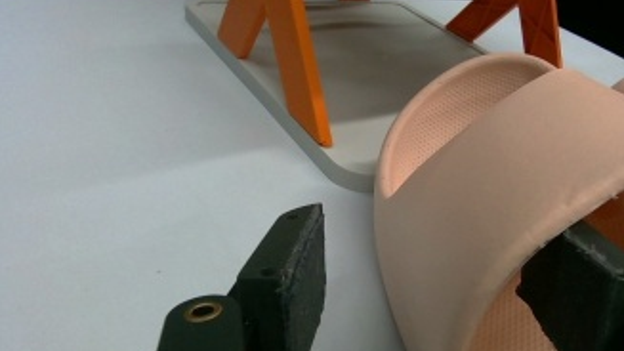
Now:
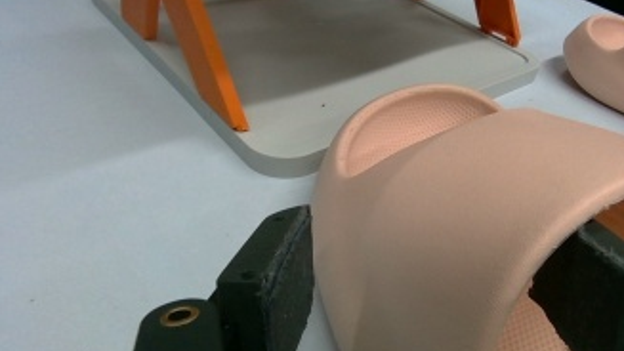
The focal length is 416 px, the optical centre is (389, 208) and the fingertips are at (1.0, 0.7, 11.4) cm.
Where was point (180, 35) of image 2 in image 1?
[279, 54]
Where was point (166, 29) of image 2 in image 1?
[260, 50]
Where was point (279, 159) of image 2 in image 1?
[358, 174]
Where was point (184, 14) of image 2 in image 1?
[288, 34]
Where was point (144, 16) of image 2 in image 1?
[243, 35]
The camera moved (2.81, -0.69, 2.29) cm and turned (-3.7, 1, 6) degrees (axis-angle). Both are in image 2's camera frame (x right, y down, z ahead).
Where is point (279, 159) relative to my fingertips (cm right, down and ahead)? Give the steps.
Same point in image 1: (358, 174)
Lens distortion: small
Corrected for the turn = (358, 174) rotated by (3.7, -1, -6) degrees = (346, 151)
Parallax in x = 346 - 279 = 67 px
Pixels from centre = 346 - 389 = -43 px
Depth = (focal length * move right - pixels from centre * move ahead) / parallax = (416 * 2.81 - (-43) * 2.29) / 67 = (1168.96 - (-98.47)) / 67 = 1267.43 / 67 = 18.9 cm
Right of the camera = (x - centre x) * depth / focal length = (279 - 389) * 18.9 / 416 = -5.0 cm
Down from the camera = (y - centre y) * depth / focal length = (159 - 208) * 18.9 / 416 = -2.2 cm
Offset = (right, down, depth) - fingertips = (-5.0, -2.2, 18.9) - (1.0, 0.7, 11.4) = (-6.0, -2.9, 7.5) cm
Is that point where the fingertips would close? no
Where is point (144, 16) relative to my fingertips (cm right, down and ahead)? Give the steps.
Same point in image 1: (243, 35)
Lens distortion: small
Corrected for the turn = (243, 35) rotated by (3.7, -1, -6) degrees = (211, 19)
Parallax in x = 211 - 144 = 67 px
Pixels from centre = 211 - 389 = -178 px
Depth = (focal length * move right - pixels from centre * move ahead) / parallax = (416 * 2.81 - (-178) * 2.29) / 67 = (1168.96 - (-407.62)) / 67 = 1576.58 / 67 = 23.5 cm
Right of the camera ≈ -14.0 cm
Down from the camera ≈ -11.0 cm
Offset = (right, down, depth) - fingertips = (-14.0, -11.0, 23.5) - (1.0, 0.7, 11.4) = (-15.0, -11.7, 12.1) cm
Is that point where the fingertips would close? no
